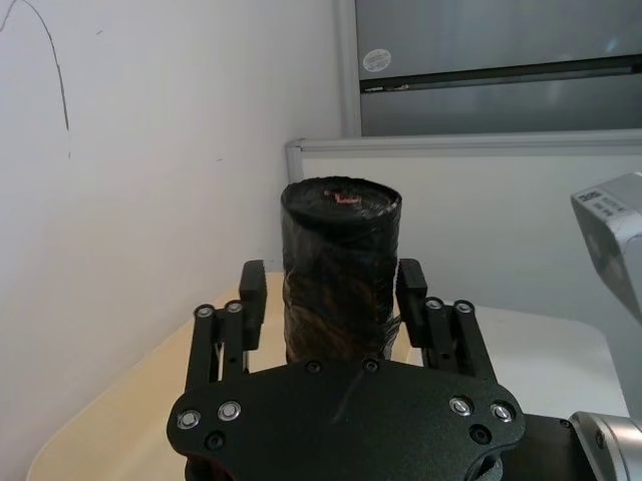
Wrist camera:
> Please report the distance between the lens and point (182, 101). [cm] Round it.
Roughly 51 centimetres from the viewpoint.
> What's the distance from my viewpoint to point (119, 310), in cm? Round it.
Roughly 47 centimetres.
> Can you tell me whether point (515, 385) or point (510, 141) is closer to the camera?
Point (515, 385), I think.
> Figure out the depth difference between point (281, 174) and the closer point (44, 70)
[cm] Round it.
Point (281, 174) is 43 centimetres farther back.
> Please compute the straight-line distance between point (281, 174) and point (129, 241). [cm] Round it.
That's roughly 37 centimetres.
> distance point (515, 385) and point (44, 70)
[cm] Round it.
Looks like 57 centimetres.
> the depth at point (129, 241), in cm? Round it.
Depth: 47 centimetres.
